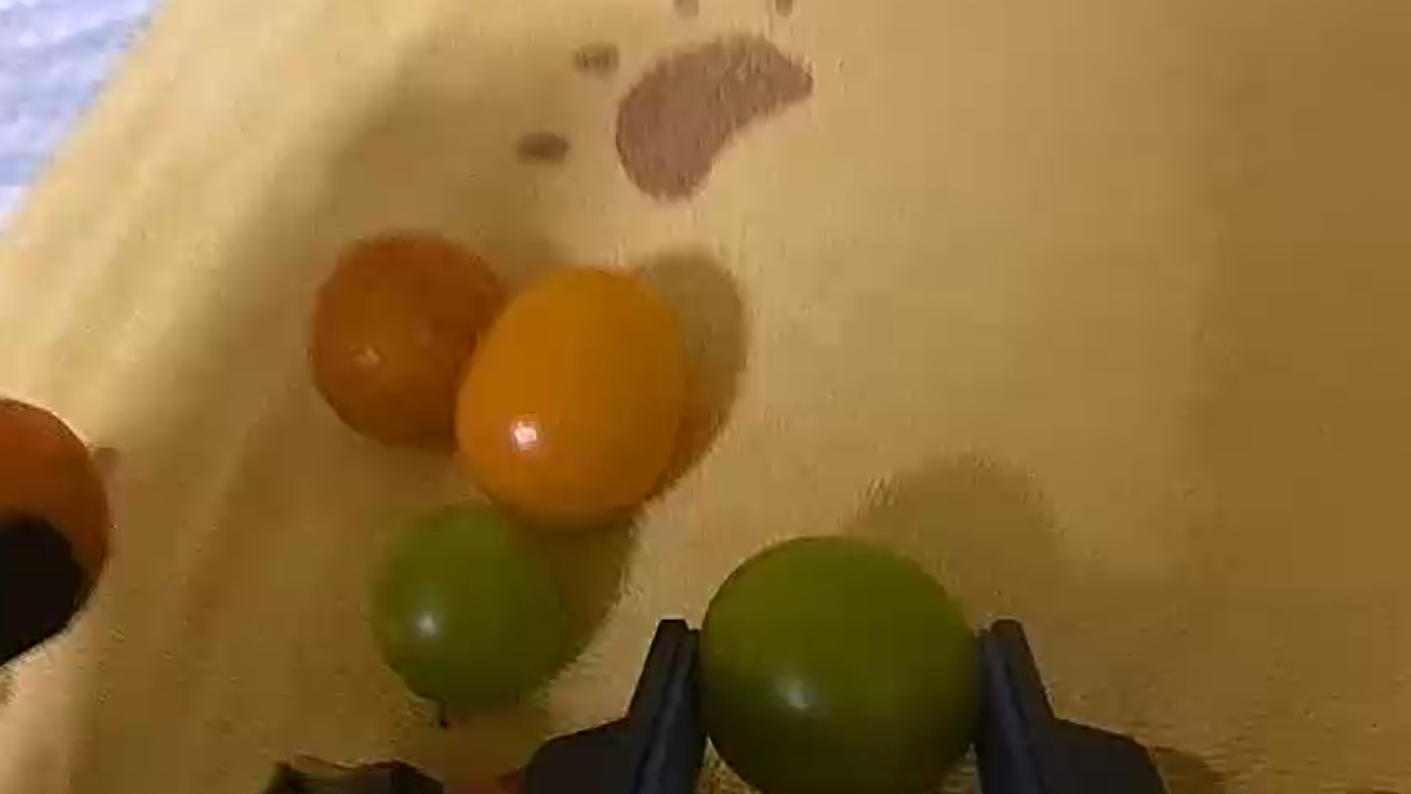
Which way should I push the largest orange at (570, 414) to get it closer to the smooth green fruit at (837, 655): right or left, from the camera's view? right
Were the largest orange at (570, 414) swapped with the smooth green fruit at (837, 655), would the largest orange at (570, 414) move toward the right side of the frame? yes
